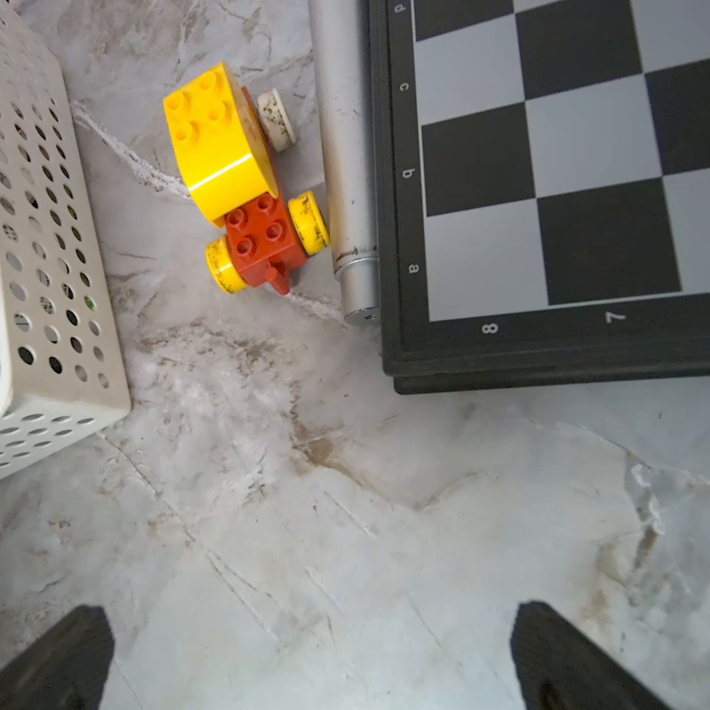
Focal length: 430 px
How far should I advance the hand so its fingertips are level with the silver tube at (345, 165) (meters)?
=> Approximately 0.156 m
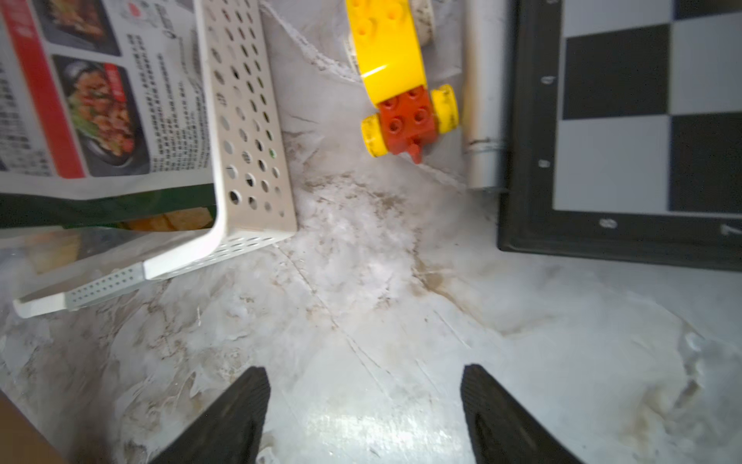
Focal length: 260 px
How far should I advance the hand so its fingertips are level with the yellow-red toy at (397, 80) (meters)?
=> Approximately 0.098 m
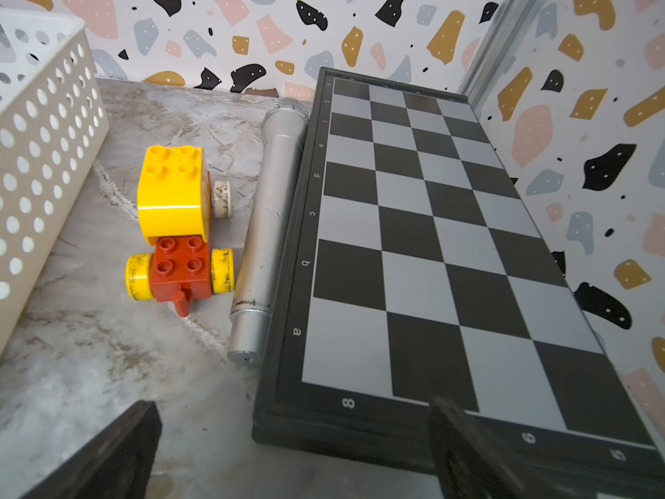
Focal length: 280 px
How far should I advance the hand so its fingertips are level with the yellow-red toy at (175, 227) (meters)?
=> Approximately 0.080 m
